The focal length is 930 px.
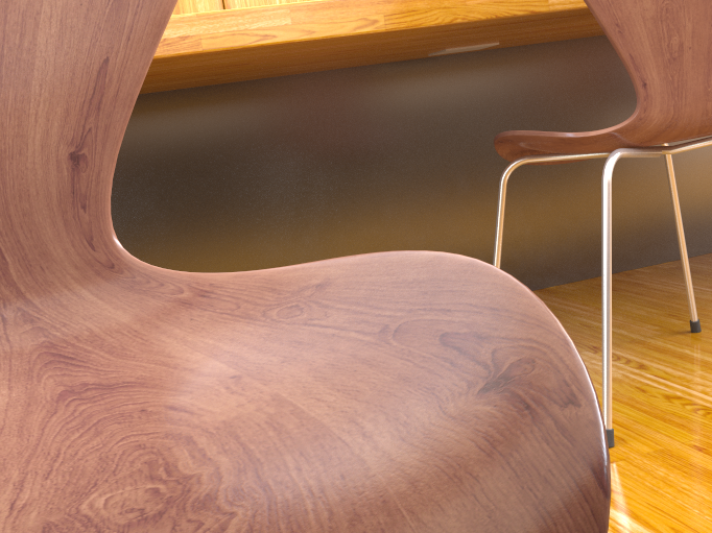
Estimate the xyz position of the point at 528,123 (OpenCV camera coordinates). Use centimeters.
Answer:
(39, -32, 211)

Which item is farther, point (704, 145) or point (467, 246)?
point (467, 246)

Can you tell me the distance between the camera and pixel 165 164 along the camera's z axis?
6.16ft

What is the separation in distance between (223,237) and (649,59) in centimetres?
102

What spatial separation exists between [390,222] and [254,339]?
1.69 metres

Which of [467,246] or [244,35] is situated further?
[467,246]

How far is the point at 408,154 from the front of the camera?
2027 mm

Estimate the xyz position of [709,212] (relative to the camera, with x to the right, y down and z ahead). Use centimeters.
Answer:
(87, -13, 227)

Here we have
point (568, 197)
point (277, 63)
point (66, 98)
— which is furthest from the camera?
point (568, 197)

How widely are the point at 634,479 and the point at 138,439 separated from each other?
2.94 feet

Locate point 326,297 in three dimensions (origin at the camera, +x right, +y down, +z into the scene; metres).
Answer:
(-0.01, 0.01, 0.36)

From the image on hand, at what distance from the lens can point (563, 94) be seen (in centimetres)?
212

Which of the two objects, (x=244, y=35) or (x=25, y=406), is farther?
(x=244, y=35)

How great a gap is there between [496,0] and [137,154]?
2.86ft

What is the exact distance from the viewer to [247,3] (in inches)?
83.3

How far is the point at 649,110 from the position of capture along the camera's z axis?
1173mm

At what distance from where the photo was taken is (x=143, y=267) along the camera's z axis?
0.41 metres

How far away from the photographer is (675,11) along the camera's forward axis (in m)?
1.14

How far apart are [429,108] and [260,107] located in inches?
14.7

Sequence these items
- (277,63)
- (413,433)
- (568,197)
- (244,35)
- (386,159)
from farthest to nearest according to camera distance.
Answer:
1. (568,197)
2. (386,159)
3. (277,63)
4. (244,35)
5. (413,433)

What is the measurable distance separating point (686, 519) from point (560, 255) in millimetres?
1263

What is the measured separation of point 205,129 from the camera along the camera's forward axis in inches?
74.5

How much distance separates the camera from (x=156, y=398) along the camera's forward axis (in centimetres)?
32
